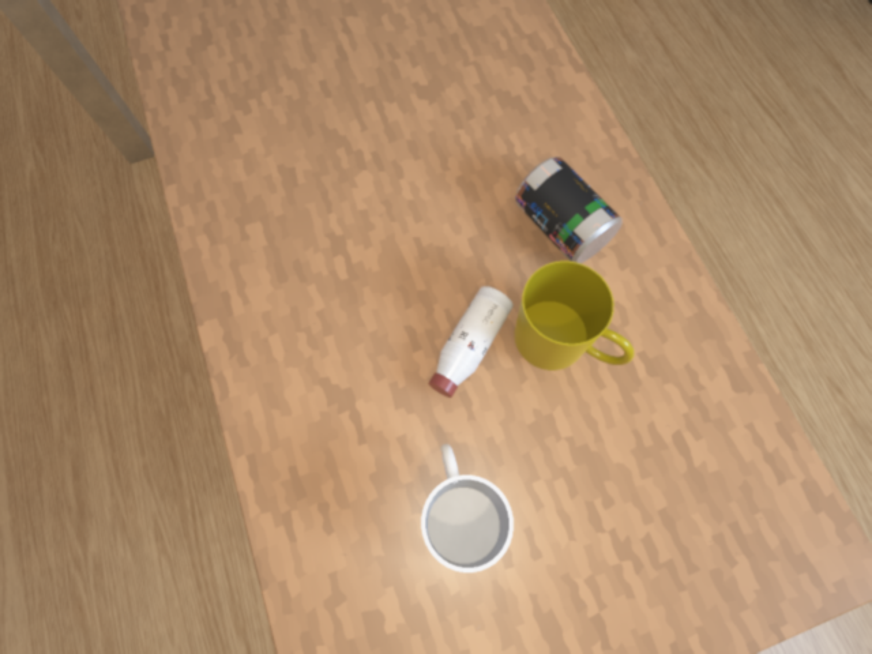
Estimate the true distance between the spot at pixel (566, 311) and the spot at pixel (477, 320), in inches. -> 4.4
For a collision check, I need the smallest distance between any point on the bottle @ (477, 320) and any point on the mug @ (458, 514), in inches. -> 2.3
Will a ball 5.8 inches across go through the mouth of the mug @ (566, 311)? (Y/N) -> N
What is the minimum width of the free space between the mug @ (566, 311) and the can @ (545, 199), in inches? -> 1.6
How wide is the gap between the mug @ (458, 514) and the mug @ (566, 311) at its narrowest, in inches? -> 5.3
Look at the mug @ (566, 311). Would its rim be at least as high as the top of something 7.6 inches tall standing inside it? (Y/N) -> N
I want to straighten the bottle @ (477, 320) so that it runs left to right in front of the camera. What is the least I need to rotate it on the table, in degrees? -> 59
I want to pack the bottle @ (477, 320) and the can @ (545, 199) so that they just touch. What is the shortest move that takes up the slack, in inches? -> 3.4
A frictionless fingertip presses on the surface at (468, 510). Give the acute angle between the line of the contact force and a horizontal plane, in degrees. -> 90
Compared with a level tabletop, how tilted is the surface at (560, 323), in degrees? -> 0
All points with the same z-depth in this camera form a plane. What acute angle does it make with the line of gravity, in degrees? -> 70
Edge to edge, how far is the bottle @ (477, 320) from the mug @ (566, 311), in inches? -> 0.4
